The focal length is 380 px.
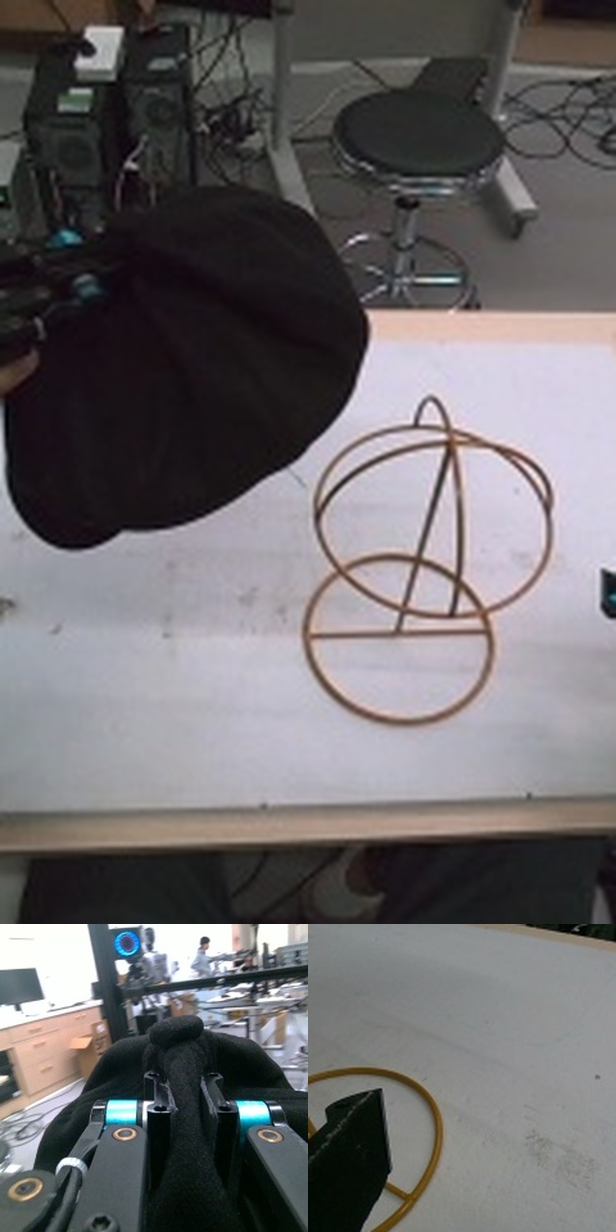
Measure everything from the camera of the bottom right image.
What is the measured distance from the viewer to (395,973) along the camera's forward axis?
44.5cm

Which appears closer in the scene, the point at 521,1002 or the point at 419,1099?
the point at 419,1099

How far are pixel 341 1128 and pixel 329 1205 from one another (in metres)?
0.014

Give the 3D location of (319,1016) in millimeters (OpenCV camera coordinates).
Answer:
(-140, -61, 392)

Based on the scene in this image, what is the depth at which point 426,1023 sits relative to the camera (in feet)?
1.177

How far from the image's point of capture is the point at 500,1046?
1.051 ft

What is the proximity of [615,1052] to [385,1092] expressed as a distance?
18.6cm

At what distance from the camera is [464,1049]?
1.062 feet

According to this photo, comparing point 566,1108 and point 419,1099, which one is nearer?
point 566,1108

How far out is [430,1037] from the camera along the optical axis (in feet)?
1.124

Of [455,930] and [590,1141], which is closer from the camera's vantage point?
[590,1141]

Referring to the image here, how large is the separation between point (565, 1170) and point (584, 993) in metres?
0.209

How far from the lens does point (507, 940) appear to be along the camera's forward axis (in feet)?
1.584

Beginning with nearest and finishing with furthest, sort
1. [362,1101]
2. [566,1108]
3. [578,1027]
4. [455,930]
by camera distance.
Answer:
[362,1101]
[566,1108]
[578,1027]
[455,930]

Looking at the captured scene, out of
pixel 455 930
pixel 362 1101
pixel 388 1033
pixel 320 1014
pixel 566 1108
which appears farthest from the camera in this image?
pixel 455 930

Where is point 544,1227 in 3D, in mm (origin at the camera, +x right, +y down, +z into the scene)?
(45, 82, 199)

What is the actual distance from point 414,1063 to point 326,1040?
0.095 metres

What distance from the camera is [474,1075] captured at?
0.975 ft

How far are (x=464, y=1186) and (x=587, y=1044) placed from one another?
163 millimetres

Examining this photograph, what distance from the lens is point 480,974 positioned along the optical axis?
41.9 centimetres

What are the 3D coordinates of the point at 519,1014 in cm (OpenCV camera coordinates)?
(5.5, -5.9, 35.2)

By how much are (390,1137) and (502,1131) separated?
77 mm

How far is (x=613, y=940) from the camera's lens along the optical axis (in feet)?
5.322
